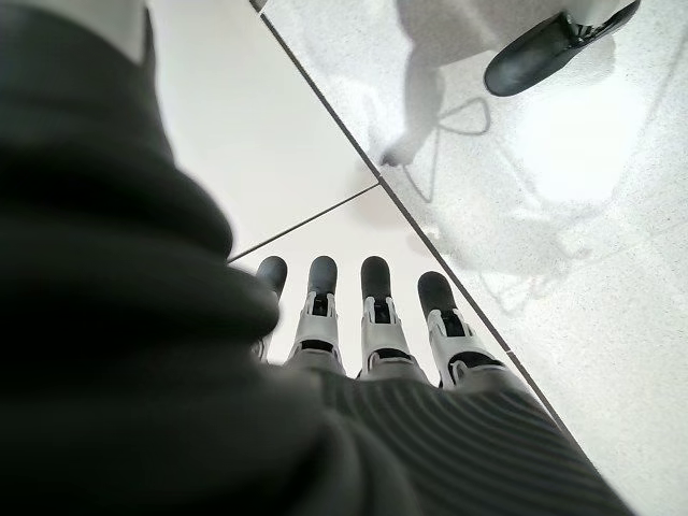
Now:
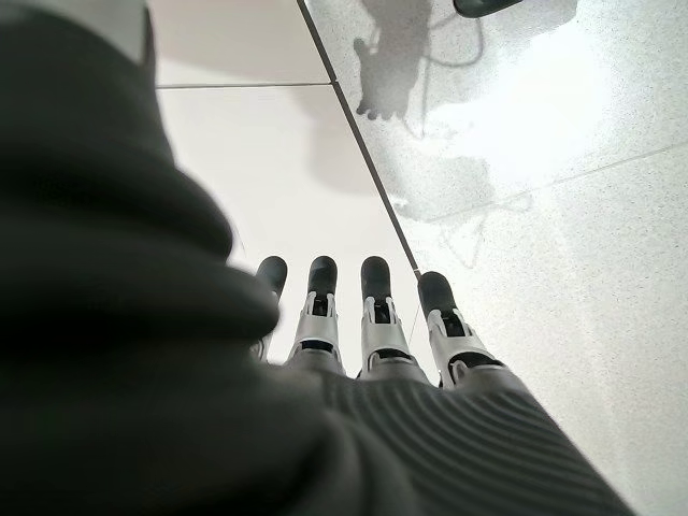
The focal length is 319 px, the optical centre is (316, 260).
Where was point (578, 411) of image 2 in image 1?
out of view
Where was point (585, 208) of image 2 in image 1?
out of view
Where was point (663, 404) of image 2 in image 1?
out of view
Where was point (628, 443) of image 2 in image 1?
out of view
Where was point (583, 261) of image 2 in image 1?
out of view
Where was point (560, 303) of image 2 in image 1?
out of view
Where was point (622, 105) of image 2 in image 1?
out of view
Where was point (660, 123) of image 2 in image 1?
out of view
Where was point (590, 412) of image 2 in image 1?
out of view
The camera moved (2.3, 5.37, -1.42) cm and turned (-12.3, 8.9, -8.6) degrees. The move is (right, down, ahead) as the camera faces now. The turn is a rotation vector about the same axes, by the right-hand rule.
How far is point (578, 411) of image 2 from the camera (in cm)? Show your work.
Match in image 1: out of view, so can't triangulate
Depth ≈ 62.2 cm
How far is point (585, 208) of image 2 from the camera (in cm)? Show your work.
Match in image 1: out of view, so can't triangulate
Depth ≈ 48.8 cm
